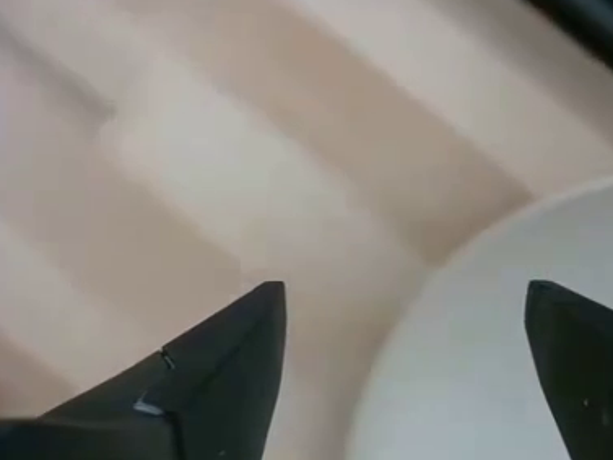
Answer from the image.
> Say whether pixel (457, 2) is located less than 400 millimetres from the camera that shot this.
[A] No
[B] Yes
[B]
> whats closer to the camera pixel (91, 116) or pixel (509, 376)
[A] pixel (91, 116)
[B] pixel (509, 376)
[B]
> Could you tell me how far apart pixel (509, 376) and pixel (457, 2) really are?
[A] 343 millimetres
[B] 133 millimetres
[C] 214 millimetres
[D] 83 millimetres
[B]
